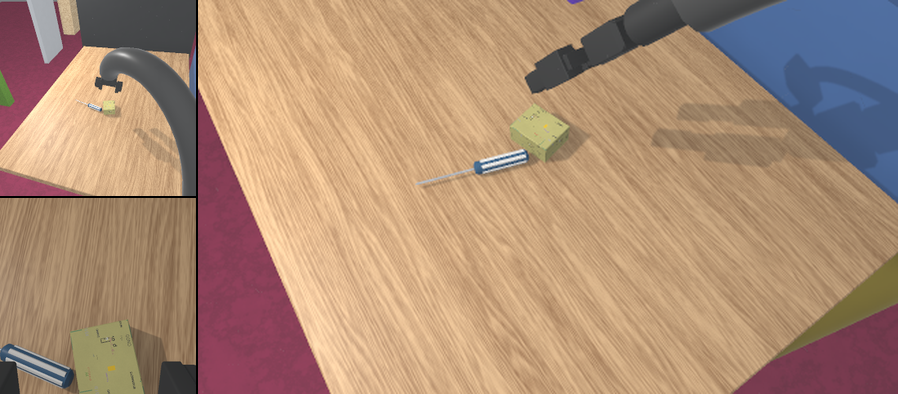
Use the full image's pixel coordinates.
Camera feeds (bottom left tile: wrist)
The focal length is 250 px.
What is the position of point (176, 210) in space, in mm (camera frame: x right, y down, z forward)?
(88, -96, 284)

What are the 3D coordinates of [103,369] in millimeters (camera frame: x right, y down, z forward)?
(5, 63, 209)

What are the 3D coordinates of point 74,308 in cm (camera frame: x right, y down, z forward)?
(-2.5, 1.4, 26.5)

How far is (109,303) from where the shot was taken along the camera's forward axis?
26.1 cm

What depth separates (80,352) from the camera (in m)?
0.22

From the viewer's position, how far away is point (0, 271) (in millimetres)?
293

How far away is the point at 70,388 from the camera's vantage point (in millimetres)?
239

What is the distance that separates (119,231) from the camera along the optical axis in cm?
28.6

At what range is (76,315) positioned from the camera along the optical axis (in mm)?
262

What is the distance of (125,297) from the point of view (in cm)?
26.0

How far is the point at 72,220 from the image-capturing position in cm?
30.1

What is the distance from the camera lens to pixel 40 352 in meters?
0.26
